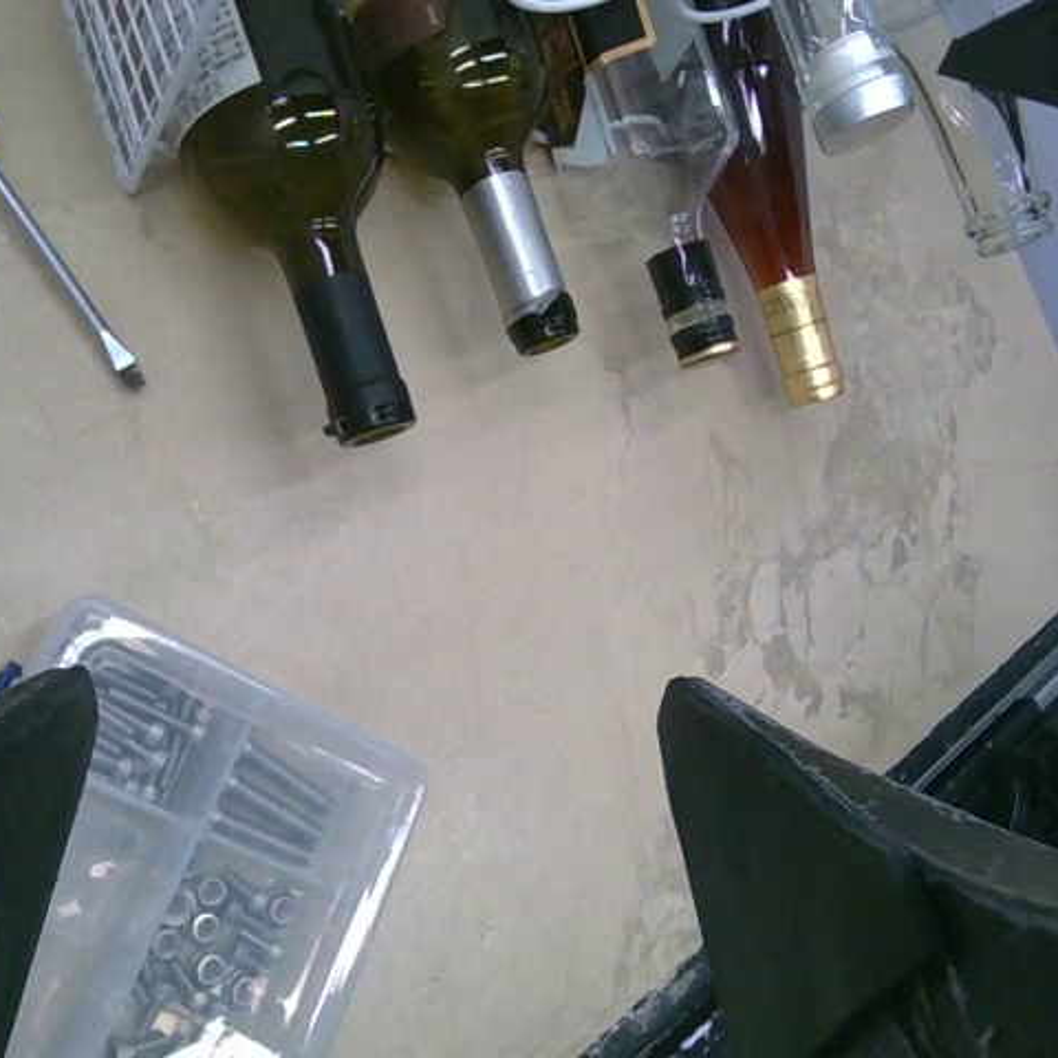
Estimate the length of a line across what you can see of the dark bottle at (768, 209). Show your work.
Physical size: about 4.3 cm
Endpoints: (719, 217), (807, 204)
Size in the image = sqrt((807 - 719)^2 + (217 - 204)^2) = 89 px
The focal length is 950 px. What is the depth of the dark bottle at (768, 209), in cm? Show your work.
Depth = focal length * physical size / size in the image = 950 * 4.3 / 89 = 45.9 cm
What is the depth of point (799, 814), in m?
0.095
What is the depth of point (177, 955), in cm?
31.4
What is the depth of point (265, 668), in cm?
35.2
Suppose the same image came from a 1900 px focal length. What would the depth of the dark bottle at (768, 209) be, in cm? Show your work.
Depth = focal length * physical size / size in the image = 1900 * 4.3 / 89 = 91.8 cm
